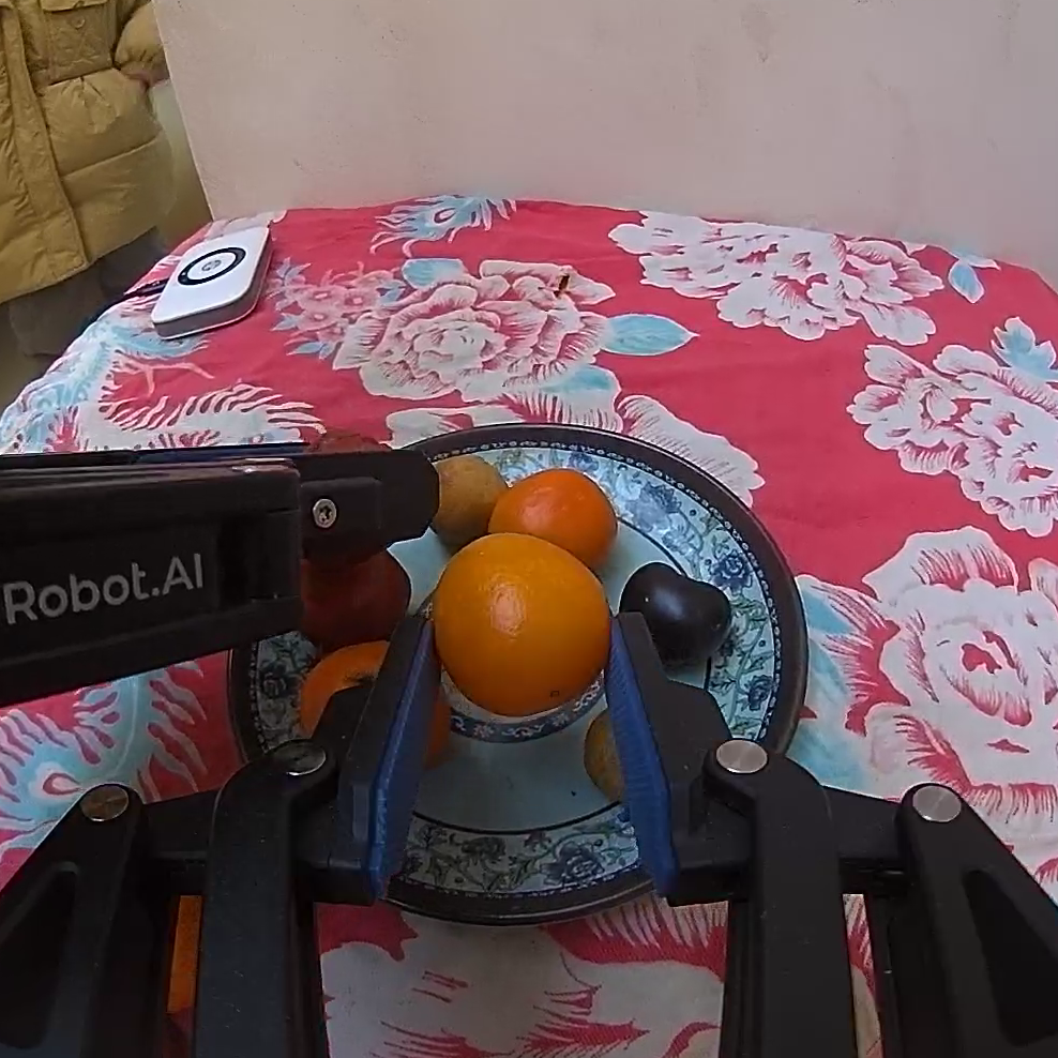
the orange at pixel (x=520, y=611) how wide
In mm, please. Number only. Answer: 30
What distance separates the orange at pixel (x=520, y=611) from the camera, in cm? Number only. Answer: 10.8
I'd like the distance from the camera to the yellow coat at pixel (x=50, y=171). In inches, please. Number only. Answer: 24.2
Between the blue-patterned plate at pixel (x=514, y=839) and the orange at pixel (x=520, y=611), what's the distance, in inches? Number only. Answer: 2.4
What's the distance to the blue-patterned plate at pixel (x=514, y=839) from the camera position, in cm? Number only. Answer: 12.9
